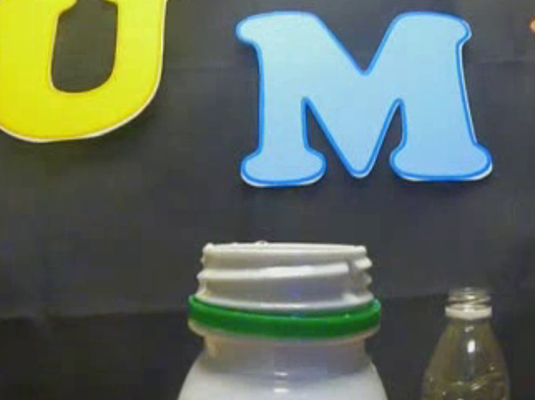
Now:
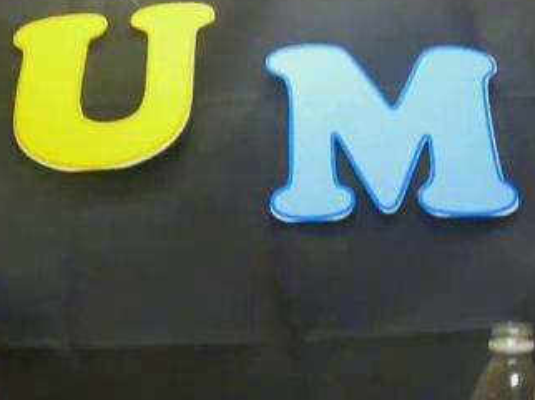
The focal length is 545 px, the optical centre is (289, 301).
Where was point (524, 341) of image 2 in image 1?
[481, 306]
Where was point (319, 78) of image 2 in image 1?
[290, 44]
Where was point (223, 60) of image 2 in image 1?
[194, 29]
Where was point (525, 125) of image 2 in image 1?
[500, 89]
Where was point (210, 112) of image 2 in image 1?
[180, 79]
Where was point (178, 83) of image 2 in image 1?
[148, 52]
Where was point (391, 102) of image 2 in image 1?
[363, 67]
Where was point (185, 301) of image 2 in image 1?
[155, 269]
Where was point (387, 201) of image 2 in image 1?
[359, 165]
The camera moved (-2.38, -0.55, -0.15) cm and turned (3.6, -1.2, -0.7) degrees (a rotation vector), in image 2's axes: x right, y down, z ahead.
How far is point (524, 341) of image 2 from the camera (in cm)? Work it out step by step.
Same point in image 1: (481, 306)
Lens distortion: too large to triangulate
Depth by eye ≈ 32.2 cm
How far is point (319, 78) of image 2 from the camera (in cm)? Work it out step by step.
Same point in image 1: (290, 44)
Lens distortion: too large to triangulate
Depth by eye ≈ 72.5 cm
